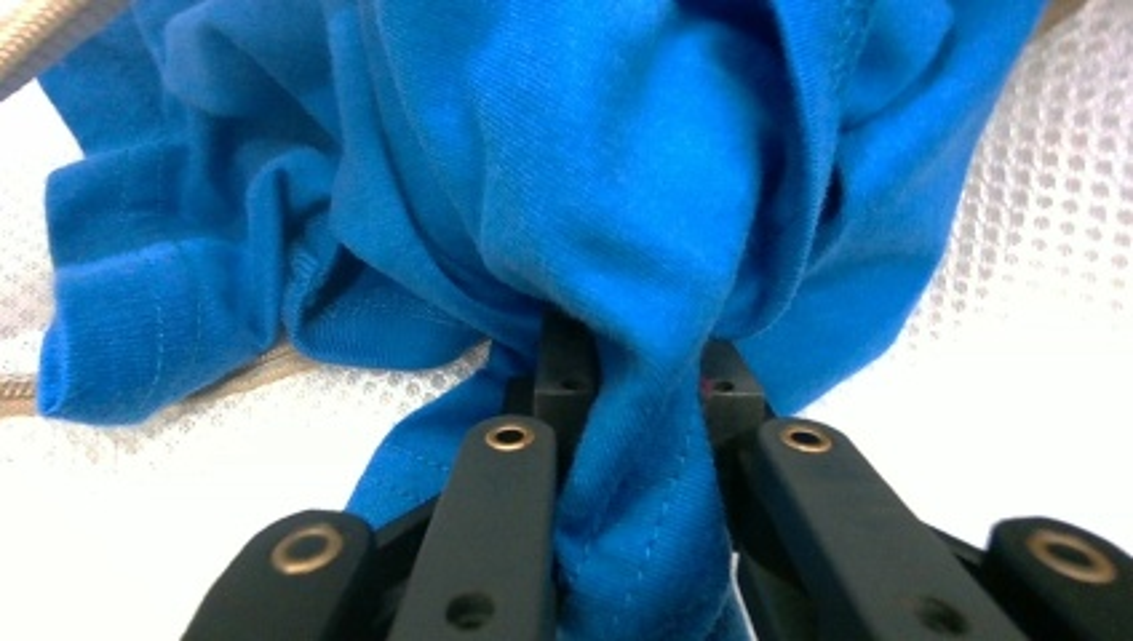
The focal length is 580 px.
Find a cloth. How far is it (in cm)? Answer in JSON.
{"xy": [602, 201], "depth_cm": 7.4}
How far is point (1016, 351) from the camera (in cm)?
13.6
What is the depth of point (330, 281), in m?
0.129
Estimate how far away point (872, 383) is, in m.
0.126
